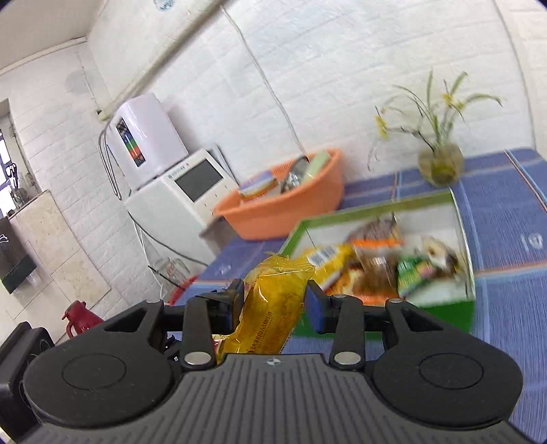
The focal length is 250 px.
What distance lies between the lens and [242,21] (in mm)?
538

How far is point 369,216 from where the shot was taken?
1.300 feet

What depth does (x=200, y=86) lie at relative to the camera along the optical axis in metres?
0.73

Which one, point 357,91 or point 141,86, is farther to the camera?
point 141,86

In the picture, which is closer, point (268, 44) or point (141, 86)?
point (268, 44)

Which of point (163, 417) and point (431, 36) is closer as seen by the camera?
point (163, 417)

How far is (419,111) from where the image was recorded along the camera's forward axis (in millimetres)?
474

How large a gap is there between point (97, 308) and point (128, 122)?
29.61 inches

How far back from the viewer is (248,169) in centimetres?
84.7

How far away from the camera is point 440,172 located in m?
0.44

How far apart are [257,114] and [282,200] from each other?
352 mm

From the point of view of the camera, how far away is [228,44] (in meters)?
0.60

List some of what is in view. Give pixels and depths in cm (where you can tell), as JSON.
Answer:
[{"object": "screen", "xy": [191, 184], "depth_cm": 76.3}, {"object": "orange basin", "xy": [284, 212], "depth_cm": 52.0}, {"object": "glass vase", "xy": [439, 164]}, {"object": "green box", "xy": [441, 307], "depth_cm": 18.5}, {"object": "table", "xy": [506, 239]}]

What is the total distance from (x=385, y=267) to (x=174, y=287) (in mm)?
788

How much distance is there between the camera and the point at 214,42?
61.0 cm

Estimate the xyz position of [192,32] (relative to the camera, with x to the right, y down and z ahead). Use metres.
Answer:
(-0.258, -0.593, 0.607)

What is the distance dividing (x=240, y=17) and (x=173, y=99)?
0.41 m

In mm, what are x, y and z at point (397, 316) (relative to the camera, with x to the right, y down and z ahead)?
(41, 31, 73)
